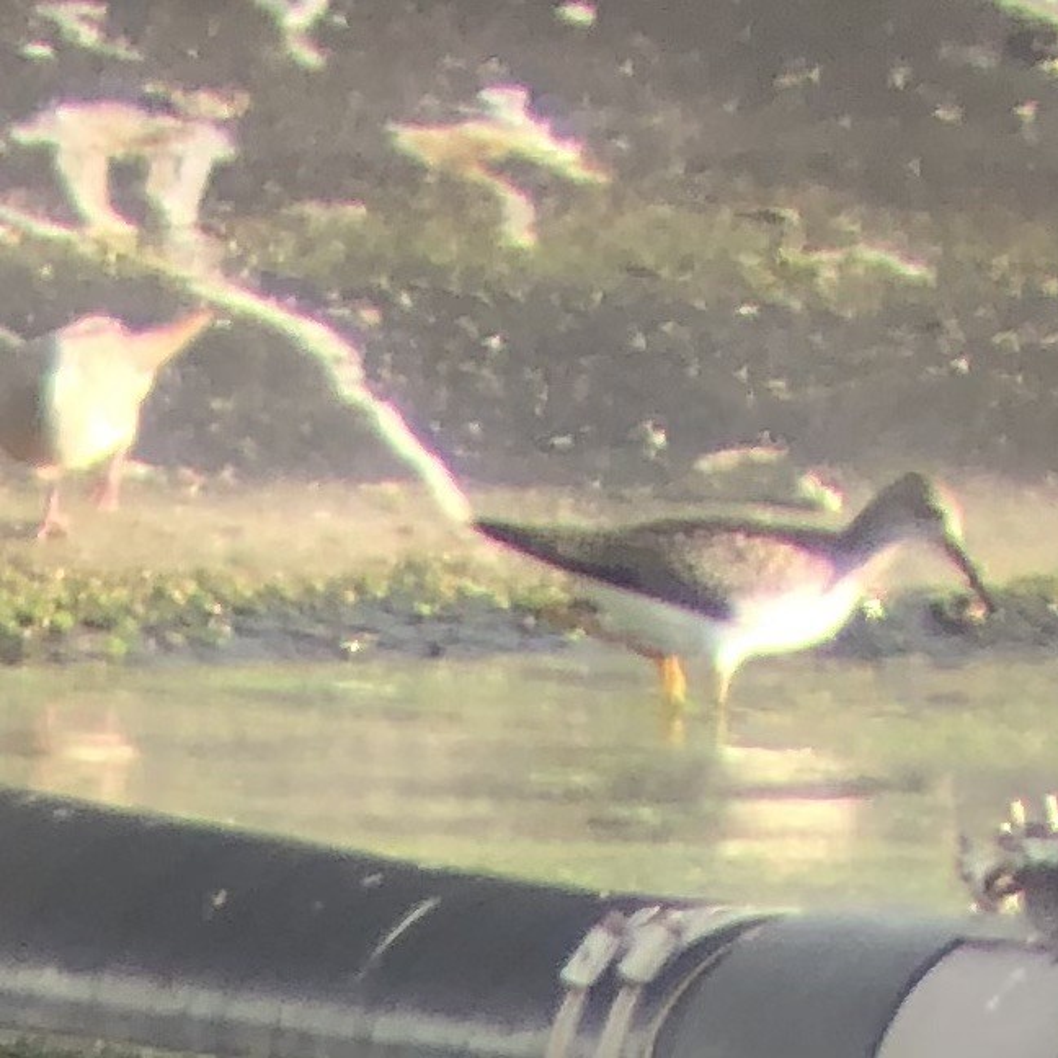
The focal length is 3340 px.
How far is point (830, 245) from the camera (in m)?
1.643
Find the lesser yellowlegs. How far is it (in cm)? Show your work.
Position in the image: (735, 582)
Edge pixels: (490, 537), (965, 552)
Size in the image = sqrt((965 - 490)^2 + (552 - 537)^2) = 475 px
Physical size ≈ 23.1 cm
Depth = focal length * physical size / size in the image = 3340 * 23.1 / 475 = 162.4 cm
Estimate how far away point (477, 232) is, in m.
1.653
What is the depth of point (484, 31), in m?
1.657
